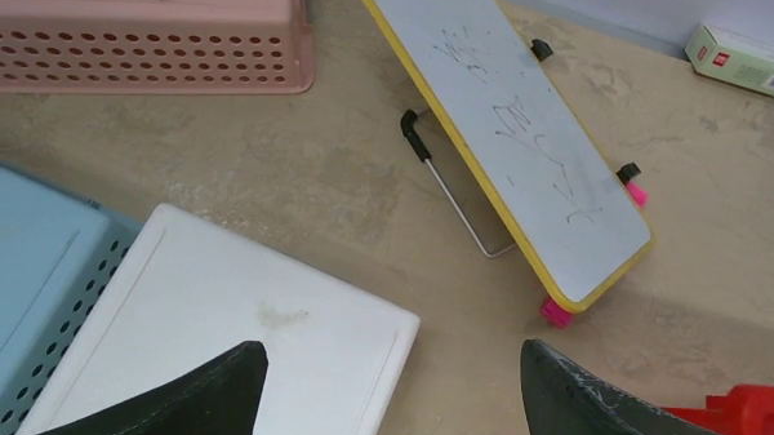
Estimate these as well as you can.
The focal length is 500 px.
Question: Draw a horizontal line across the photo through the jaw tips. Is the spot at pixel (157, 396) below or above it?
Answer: below

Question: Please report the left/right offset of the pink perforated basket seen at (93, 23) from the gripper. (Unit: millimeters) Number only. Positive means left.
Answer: 224

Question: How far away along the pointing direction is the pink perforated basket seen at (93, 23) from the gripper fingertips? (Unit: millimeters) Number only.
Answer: 290

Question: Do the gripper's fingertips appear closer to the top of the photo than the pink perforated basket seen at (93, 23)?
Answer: no

